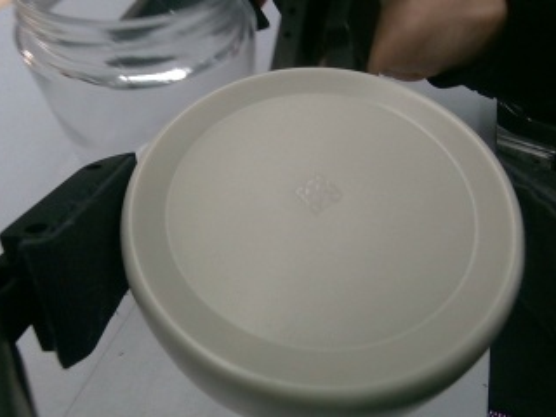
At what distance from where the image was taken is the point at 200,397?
0.19 meters

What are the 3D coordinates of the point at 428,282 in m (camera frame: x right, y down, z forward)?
(0.029, 0.014, 0.073)

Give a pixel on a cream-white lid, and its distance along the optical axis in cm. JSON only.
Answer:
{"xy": [324, 235], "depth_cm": 8.0}

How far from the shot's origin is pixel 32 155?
0.923ft

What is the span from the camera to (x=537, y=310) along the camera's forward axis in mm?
82

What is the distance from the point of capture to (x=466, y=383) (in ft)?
0.65

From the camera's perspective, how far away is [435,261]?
0.246 feet

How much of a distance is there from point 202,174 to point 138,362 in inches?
6.08

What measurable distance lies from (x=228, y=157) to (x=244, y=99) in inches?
0.72

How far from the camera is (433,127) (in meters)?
0.09

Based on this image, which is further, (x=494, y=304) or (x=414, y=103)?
(x=414, y=103)

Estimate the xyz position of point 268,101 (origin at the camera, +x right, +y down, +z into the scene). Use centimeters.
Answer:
(-0.2, -2.8, 9.8)

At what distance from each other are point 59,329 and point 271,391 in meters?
0.04

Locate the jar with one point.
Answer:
[129,59]

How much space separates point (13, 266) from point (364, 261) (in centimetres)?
6.6

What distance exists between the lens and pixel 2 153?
0.924 feet

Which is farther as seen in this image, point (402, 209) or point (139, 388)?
point (139, 388)

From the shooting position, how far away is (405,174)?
8.7 centimetres

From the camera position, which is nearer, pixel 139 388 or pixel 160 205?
pixel 160 205
